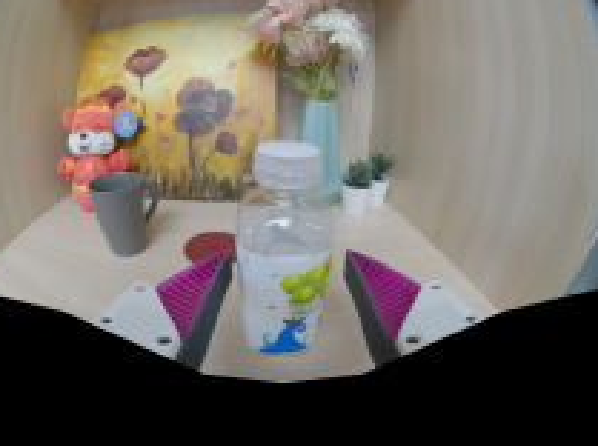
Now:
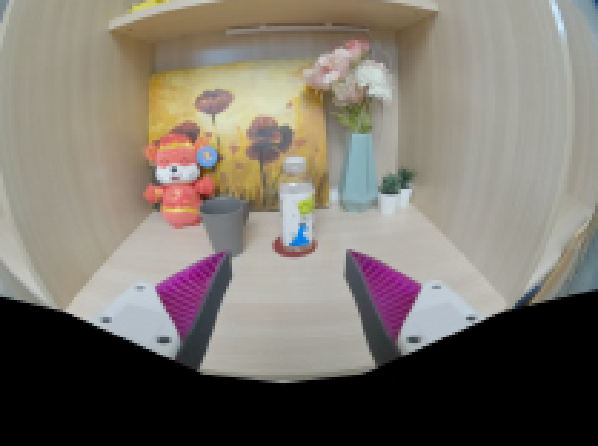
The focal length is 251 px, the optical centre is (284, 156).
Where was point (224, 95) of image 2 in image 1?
[157, 53]
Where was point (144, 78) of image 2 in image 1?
[82, 38]
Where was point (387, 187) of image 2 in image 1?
[355, 177]
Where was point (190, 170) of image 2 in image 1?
[102, 138]
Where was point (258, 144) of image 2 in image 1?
[189, 112]
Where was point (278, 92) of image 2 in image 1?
[220, 50]
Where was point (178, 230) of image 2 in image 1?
[88, 214]
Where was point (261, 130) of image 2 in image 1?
[194, 95]
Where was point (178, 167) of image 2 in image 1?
[89, 134]
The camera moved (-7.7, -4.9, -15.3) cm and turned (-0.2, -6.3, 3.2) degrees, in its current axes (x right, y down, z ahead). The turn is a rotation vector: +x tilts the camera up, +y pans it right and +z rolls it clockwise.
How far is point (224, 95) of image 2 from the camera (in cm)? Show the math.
In image 1: (157, 53)
Lens distortion: too large to triangulate
Depth: about 64.4 cm
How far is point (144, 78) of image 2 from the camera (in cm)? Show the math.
In image 1: (82, 38)
Lens distortion: too large to triangulate
Depth: about 61.8 cm
